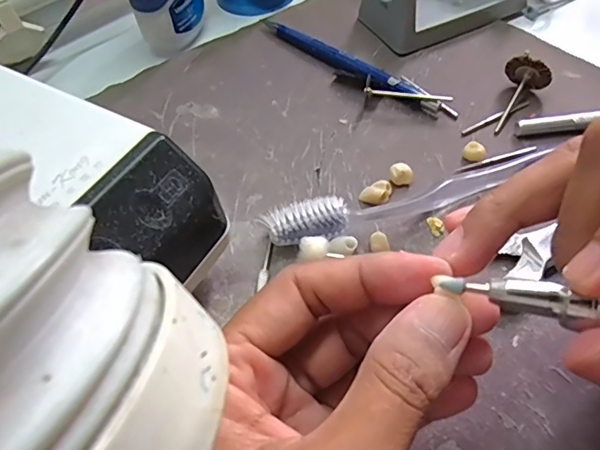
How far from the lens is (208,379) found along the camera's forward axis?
67 mm

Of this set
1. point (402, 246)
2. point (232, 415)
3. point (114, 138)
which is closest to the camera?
point (232, 415)

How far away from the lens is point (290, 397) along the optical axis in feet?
0.480

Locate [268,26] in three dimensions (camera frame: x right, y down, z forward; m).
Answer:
(-0.021, -0.131, 0.328)

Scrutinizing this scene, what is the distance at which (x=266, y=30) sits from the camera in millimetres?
327

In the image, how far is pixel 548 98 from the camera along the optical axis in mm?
272

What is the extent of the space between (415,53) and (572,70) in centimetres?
8.8

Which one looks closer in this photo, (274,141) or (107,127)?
(107,127)

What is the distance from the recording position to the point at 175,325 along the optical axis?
6.7 cm

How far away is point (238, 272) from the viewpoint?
21.9cm

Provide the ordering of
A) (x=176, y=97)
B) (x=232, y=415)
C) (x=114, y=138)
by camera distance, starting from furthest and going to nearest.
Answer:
1. (x=176, y=97)
2. (x=114, y=138)
3. (x=232, y=415)

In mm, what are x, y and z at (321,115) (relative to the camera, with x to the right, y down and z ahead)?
(12, -61, 277)

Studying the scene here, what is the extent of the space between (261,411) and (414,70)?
230mm

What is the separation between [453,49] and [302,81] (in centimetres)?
9.5

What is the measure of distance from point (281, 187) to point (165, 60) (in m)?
0.137

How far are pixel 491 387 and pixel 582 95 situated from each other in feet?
0.586

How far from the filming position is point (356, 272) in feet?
0.465

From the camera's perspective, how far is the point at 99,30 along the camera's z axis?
33.7 centimetres

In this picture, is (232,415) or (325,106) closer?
(232,415)

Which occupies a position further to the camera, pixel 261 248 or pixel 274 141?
pixel 274 141

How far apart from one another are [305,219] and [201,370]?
152mm

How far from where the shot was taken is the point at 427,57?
30.0 centimetres

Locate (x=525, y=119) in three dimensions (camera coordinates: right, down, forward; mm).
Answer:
(117, -55, 259)
